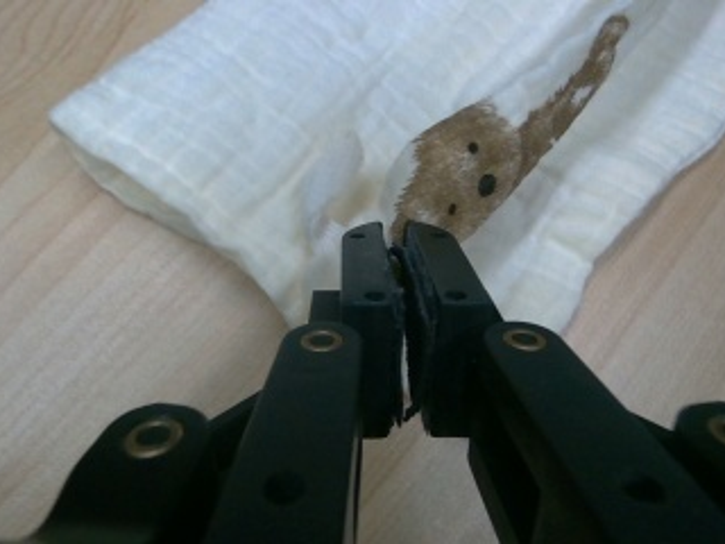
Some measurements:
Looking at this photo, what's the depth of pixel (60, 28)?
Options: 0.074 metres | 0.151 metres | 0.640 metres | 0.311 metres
0.151 metres
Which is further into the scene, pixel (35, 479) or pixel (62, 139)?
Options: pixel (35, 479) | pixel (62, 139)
pixel (62, 139)
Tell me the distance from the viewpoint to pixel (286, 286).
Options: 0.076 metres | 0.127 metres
0.127 metres
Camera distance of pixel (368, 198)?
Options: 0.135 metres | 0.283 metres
0.135 metres
